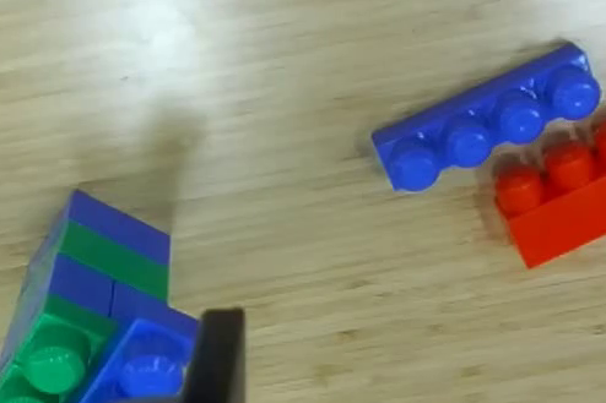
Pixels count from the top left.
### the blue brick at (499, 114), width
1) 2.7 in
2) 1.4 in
2

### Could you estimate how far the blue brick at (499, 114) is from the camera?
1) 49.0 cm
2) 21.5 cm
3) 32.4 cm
1

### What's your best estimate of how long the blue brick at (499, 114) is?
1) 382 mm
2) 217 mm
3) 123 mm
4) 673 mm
3

